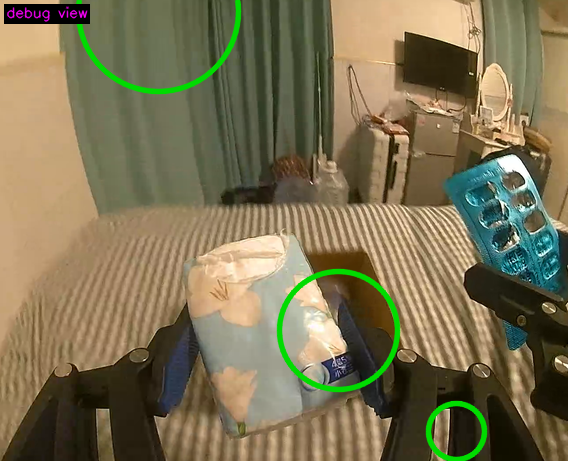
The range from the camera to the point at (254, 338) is 8.3 cm.
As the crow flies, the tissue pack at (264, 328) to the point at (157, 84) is 123.0 cm.
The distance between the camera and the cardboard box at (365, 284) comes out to 36.4 cm.
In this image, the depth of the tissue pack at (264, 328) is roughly 8.5 cm.
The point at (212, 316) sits 8.8 cm from the camera.
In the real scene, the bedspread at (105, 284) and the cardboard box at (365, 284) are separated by 42.9 cm, point to point.
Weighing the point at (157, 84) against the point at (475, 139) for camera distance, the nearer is the point at (157, 84).
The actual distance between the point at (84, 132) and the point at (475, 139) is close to 231.3 cm.
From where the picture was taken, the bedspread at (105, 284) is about 39.9 cm away.
